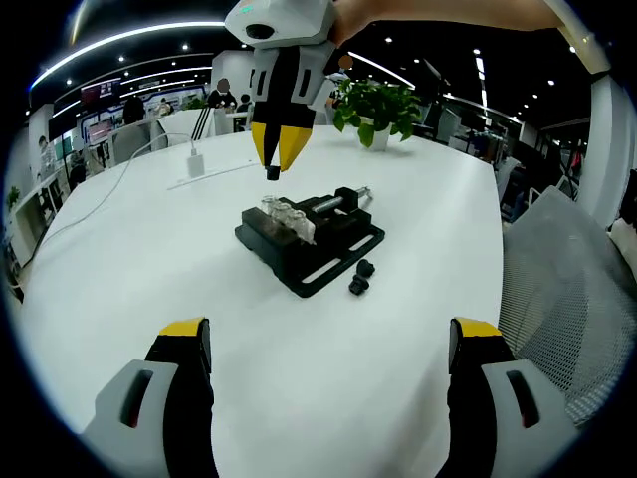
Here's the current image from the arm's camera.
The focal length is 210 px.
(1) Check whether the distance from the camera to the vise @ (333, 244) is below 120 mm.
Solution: No
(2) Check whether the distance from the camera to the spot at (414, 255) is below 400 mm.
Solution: Yes
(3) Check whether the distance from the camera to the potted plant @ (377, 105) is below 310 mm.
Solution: No
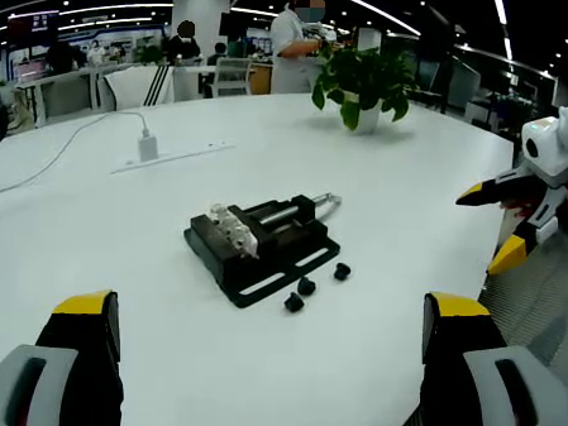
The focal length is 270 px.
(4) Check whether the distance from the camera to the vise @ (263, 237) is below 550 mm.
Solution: Yes
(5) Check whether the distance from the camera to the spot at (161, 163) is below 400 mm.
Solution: No
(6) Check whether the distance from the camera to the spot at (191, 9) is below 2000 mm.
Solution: No
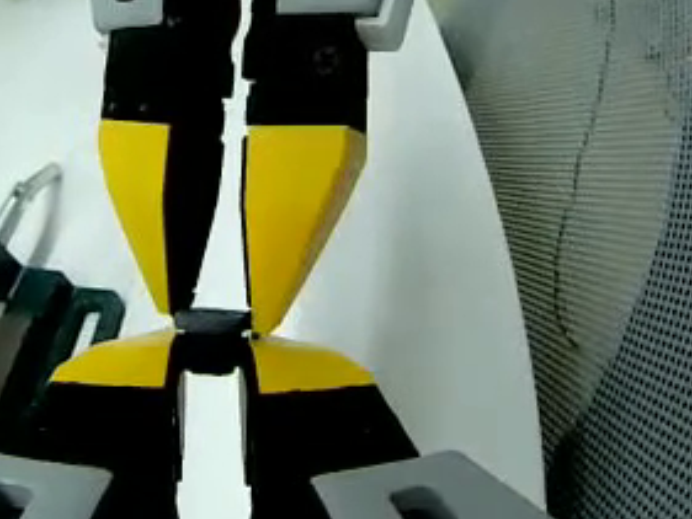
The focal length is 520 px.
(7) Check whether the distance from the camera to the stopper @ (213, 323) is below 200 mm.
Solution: Yes
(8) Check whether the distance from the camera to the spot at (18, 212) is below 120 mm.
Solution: No
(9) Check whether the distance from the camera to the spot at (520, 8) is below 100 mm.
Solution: No
